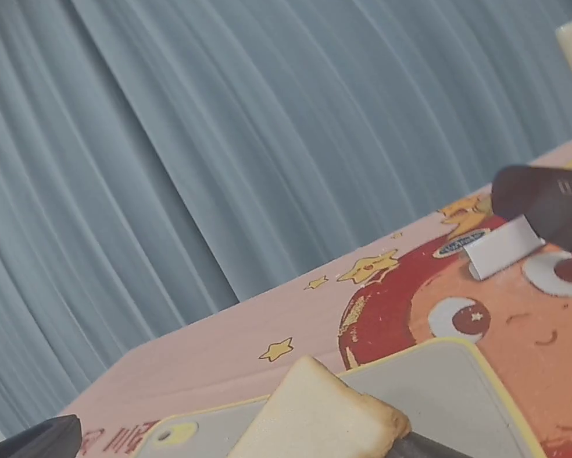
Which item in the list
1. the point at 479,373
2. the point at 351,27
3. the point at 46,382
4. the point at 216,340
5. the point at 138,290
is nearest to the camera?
the point at 479,373

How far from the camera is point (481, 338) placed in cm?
15.9

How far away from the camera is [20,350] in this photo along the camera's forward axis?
1.317 m

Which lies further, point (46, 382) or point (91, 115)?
point (46, 382)

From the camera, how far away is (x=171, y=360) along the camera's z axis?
1.260ft

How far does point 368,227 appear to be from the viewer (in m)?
0.962

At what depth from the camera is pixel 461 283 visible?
231mm

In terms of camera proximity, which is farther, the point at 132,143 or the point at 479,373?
the point at 132,143

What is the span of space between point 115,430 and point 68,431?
0.821 ft

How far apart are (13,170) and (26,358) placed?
1174 millimetres

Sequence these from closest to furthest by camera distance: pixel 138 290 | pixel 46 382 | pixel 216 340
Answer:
pixel 216 340
pixel 138 290
pixel 46 382

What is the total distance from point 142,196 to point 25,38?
1038 millimetres

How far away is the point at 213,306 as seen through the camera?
3.382ft

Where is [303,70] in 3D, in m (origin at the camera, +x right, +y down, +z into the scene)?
(0.067, -0.489, 0.902)

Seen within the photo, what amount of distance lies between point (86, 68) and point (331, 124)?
94.2 centimetres

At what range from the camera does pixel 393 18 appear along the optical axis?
0.853 m

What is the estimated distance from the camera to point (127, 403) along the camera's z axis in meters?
0.295

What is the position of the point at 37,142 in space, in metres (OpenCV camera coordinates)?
(-1.068, -0.428, 1.046)

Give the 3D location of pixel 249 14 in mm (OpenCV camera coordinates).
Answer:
(-89, -704, 891)

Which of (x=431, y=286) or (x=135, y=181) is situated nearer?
(x=431, y=286)

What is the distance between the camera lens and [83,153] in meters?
1.025

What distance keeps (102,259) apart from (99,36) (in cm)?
90.1

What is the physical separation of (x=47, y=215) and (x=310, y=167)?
1150mm
